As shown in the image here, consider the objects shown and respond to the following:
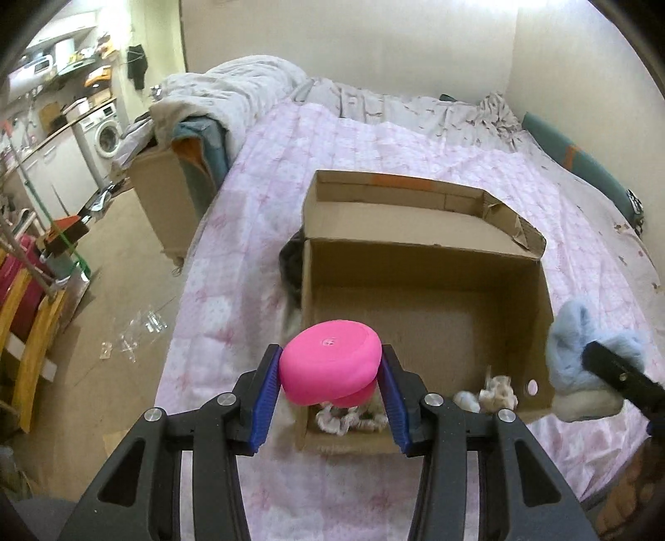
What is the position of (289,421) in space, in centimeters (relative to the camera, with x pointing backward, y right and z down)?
(-24.7, -4.4, 15.0)

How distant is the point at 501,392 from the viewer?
22.4 centimetres

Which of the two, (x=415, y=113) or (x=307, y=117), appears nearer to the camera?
(x=307, y=117)

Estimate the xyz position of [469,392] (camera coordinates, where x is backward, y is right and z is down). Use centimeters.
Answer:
(-26.5, 17.6, 13.7)

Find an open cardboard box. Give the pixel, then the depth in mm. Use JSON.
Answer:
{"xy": [419, 266], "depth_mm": 268}

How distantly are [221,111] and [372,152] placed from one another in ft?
1.397

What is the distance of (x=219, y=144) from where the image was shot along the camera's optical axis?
0.402m

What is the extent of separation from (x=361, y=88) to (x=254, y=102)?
1.072m

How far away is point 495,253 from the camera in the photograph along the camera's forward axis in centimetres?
23.4

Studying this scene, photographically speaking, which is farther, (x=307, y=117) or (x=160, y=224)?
(x=160, y=224)

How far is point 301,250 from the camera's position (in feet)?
1.103

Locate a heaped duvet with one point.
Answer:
(224, 95)

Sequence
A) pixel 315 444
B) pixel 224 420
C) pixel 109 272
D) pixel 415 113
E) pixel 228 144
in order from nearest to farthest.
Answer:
pixel 224 420 < pixel 315 444 < pixel 228 144 < pixel 415 113 < pixel 109 272

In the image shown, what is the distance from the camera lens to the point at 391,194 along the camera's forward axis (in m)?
0.381

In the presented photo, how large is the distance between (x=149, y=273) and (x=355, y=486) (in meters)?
1.251

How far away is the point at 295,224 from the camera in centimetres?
43.6

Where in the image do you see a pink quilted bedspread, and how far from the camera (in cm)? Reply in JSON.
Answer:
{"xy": [257, 233], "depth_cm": 39.9}

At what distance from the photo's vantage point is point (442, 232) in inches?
10.56

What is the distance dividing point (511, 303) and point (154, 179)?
3.117 ft

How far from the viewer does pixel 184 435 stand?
0.203 feet
